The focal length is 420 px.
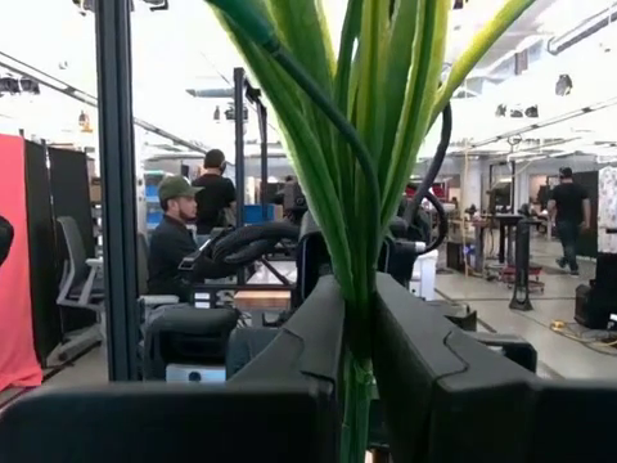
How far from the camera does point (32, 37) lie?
11.220 feet

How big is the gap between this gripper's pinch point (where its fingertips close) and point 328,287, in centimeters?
1.6

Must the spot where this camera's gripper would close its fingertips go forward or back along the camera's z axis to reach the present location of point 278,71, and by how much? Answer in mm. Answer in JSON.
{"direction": "back", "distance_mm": 23}

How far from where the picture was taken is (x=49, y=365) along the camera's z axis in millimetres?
3124

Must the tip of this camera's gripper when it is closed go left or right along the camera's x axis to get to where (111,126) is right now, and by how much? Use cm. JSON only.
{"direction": "left", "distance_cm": 26.5}

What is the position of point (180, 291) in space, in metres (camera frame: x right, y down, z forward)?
(-0.618, 0.287, 2.002)

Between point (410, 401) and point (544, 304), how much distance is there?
16.547 ft

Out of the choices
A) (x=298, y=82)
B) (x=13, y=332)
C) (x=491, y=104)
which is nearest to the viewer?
(x=298, y=82)

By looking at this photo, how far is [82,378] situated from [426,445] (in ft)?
11.333

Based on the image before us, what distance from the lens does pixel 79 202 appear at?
11.952ft

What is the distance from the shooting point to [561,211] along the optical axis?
455.0 centimetres

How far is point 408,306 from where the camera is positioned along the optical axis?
84 mm

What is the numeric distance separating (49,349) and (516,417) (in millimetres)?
3870

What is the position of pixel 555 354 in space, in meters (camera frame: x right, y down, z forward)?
(1.905, 0.945, 3.198)

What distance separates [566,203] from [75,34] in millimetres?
5191

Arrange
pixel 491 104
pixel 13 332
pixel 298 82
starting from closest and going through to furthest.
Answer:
pixel 298 82 → pixel 13 332 → pixel 491 104

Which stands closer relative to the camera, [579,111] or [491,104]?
[579,111]

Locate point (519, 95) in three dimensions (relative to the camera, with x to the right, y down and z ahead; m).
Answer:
(2.423, -1.558, 4.736)

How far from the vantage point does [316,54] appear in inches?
3.53

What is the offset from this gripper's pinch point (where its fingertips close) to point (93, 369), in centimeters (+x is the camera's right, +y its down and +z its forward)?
(-161.8, 101.2, 297.5)

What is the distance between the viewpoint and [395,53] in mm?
93

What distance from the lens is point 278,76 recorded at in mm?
86

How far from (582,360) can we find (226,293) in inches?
108.73

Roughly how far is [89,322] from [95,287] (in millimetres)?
435

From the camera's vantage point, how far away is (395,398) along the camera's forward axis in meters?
0.079

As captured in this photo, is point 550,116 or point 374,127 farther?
point 550,116
